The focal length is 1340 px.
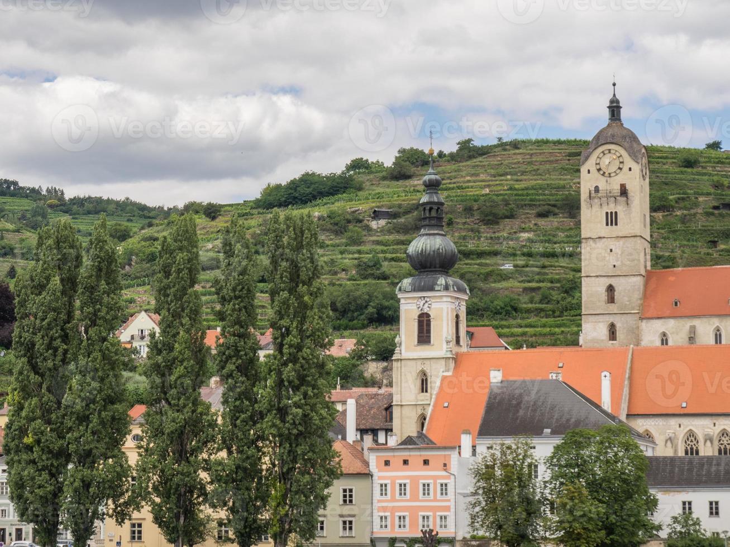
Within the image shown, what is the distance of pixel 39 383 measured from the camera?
171ft

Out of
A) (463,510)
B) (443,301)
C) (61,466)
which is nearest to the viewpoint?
(61,466)

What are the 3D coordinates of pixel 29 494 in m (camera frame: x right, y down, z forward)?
(-12.59, 8.32, 50.50)

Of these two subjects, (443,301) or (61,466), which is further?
(443,301)

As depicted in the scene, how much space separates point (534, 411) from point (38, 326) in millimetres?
24556

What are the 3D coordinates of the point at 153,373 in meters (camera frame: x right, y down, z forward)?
(-8.26, 3.91, 52.47)

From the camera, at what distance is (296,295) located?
5300 cm

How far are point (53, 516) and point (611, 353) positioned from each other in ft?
107

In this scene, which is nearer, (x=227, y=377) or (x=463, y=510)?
(x=227, y=377)

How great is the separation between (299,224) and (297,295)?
3206mm

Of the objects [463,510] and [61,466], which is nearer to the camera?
[61,466]

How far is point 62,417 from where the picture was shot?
51.3m

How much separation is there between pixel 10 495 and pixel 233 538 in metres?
8.79

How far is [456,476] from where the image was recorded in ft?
207

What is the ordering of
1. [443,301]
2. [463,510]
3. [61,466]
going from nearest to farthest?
[61,466]
[463,510]
[443,301]

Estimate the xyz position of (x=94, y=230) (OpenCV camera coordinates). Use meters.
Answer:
(-11.05, -1.77, 54.97)

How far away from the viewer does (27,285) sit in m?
53.6

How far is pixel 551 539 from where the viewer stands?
177 ft

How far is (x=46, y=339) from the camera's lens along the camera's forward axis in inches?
2064

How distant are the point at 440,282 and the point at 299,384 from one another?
22896mm

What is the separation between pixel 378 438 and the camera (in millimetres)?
76625

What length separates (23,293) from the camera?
53.4 metres

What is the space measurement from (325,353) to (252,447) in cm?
492
